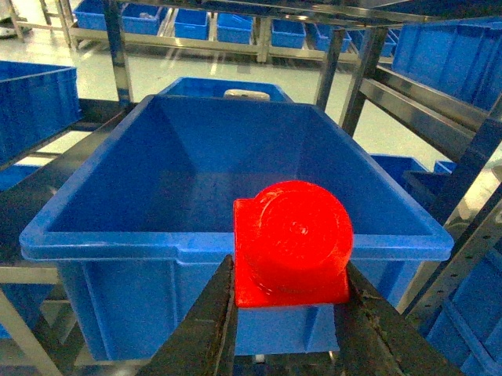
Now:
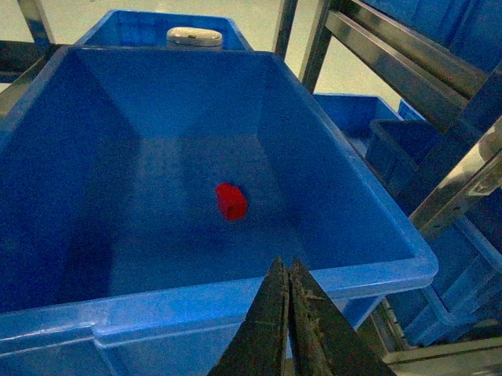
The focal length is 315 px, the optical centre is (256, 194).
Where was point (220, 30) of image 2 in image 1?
[268, 93]
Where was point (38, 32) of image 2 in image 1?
[123, 95]
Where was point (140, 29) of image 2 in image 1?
[201, 91]
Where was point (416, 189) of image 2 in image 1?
[442, 210]
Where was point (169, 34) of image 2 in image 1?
[226, 93]
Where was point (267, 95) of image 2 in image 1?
[307, 138]
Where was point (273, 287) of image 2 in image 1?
on the gripper
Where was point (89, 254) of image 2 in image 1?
hidden
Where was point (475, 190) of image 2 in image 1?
[501, 217]
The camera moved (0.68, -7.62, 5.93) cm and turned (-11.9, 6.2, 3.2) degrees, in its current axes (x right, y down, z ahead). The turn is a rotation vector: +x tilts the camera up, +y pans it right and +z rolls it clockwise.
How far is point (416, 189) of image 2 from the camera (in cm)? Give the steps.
Match in image 1: (442, 210)
Lens distortion: small
Without the rotation = (442, 210) rotated by (11.9, -6.2, -3.2) degrees = (400, 136)
Disparity in y = 136 - 189 = -53 px
Pixels from centre = 136 - 194 = -58 px
Depth = (focal length * move down - pixels from centre * move ahead) / disparity = (315 * (-7.62) - (-58) * 5.93) / (-53) = (-2400.3 - (-343.94)) / (-53) = -2056.36 / (-53) = 38.8 cm
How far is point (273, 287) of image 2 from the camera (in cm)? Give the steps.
Match in image 1: it moves with the camera, so can't triangulate
Estimated depth ≈ 8.2 cm
